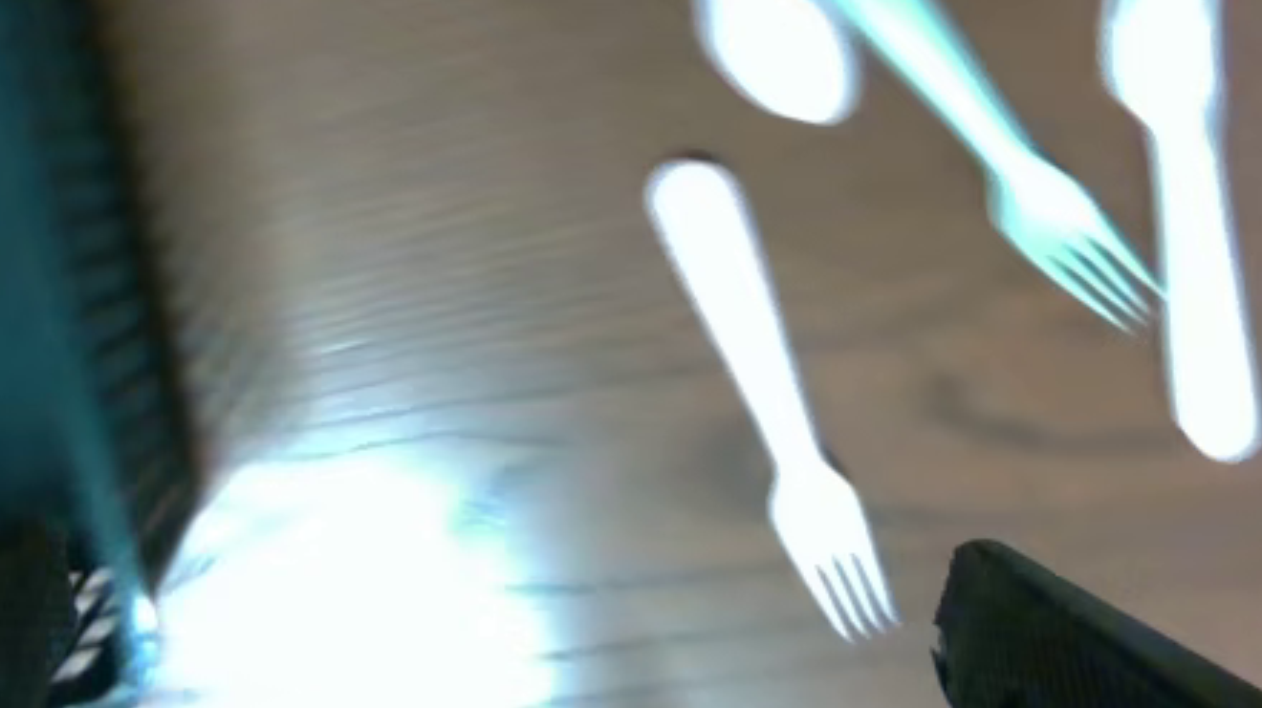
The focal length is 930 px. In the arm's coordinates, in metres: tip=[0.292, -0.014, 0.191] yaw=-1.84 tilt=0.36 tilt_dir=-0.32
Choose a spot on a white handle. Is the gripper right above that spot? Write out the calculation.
White handle: pixel (692, 199)
Where the gripper would land: (488, 329)
Offset right in the image ≈ 0.064 m
Offset up in the image ≈ 0.043 m
Image right, in the arm's axes = (cos(yaw), sin(yaw)) = (cos(-1.84), sin(-1.84)) = (-0.266, -0.964)
Image up, in the arm's axes = (-sin(yaw), cos(yaw)) = (0.964, -0.266)
Move = offset right × image right + offset up × image up = 0.064 × (-0.266, -0.964) + 0.043 × (0.964, -0.266) = (0.024, -0.073) m
New position = tip + move = (0.292, -0.014) + (0.024, -0.073) = (0.316, -0.087) m
Length of the move = √(0.024² + (-0.073)²) = 0.077 m
Lined up (within 0.02 m)? 0.077 ≥ 0.02, so no
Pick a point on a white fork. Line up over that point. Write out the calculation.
White fork: pixel (1165, 70)
Where the gripper would land: (488, 329)
Offset right in the image ≈ 0.212 m
Offset up in the image ≈ 0.084 m
Image right, in the arm's axes = (cos(yaw), sin(yaw)) = (cos(-1.84), sin(-1.84)) = (-0.266, -0.964)
Image up, in the arm's axes = (-sin(yaw), cos(yaw)) = (0.964, -0.266)
Move = offset right × image right + offset up × image up = 0.212 × (-0.266, -0.964) + 0.084 × (0.964, -0.266) = (0.025, -0.227) m
New position = tip + move = (0.292, -0.014) + (0.025, -0.227) = (0.317, -0.241) m
Length of the move = √(0.025² + (-0.227)²) = 0.228 m
Already lined up (within 0.02 m)? 0.228 ≥ 0.02, so no
